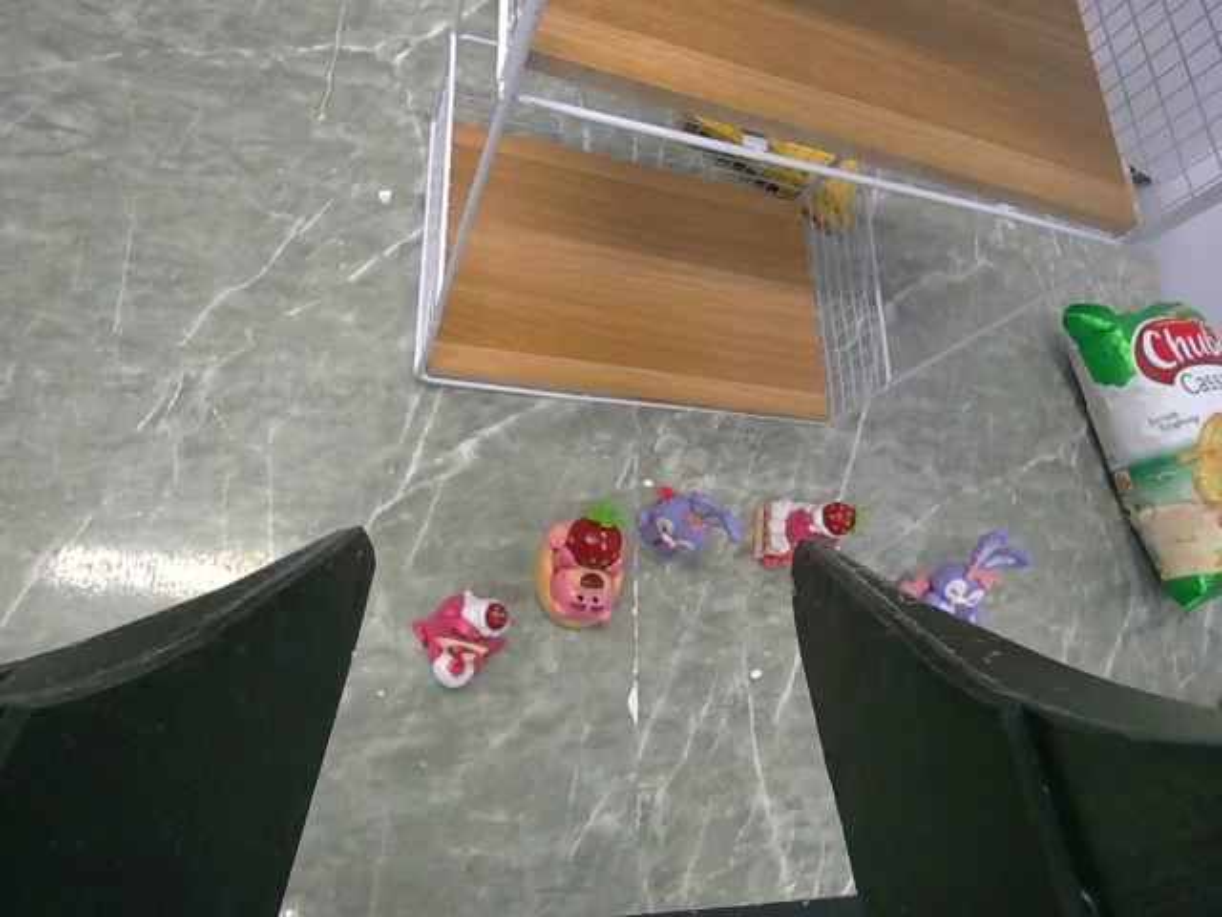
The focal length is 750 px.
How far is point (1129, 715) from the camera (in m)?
0.063
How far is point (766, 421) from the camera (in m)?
0.548
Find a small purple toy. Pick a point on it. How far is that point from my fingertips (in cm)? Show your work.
Where the fingertips would meet: pixel (578, 552), depth ~ 14.9 cm
Small purple toy: pixel (676, 526), depth ~ 44.3 cm
Forward = object depth - fingertip depth = 44.3 - 14.9 = 29.4 cm
Right of the fingertips ~ 4.6 cm
Down from the fingertips ~ 2.0 cm
Distance = sqrt(forward**2 + right**2 + down**2) = sqrt(29.4**2 + 4.6**2 + 2.0**2) = 29.8 cm
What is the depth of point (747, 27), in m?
0.289
